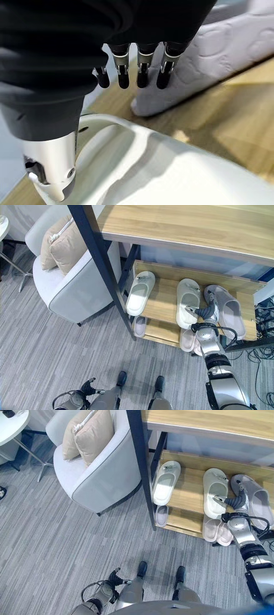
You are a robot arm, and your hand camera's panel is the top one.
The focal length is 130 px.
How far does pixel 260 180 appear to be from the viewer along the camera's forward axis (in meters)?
0.075

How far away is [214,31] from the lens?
14.2 cm

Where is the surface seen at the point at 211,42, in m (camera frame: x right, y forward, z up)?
(0.088, 0.147, 0.072)

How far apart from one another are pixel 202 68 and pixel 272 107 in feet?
0.244

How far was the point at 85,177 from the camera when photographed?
145 mm

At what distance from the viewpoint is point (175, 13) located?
6.5cm

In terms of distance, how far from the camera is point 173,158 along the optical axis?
99 millimetres

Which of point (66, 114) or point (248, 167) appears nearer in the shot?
point (66, 114)

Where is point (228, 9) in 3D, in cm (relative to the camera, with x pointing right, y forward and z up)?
(10.6, 14.5, 10.8)

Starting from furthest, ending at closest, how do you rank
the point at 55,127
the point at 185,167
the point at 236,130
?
the point at 236,130 → the point at 185,167 → the point at 55,127

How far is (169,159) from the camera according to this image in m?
0.101

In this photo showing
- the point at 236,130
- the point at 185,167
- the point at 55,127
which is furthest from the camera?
the point at 236,130

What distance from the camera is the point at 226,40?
0.486 feet

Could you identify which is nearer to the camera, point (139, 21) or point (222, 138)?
point (139, 21)

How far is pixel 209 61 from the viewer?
0.157m

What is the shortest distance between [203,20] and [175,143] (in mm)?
83

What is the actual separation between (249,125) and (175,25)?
4.55 inches

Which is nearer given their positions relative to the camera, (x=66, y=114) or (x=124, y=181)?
(x=66, y=114)

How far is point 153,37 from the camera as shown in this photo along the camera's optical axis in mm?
80

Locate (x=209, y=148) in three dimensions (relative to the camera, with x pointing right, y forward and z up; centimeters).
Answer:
(7.6, 13.0, -3.8)

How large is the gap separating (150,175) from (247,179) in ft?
0.203

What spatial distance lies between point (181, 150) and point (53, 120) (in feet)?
0.282

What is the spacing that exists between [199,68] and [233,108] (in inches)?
2.23
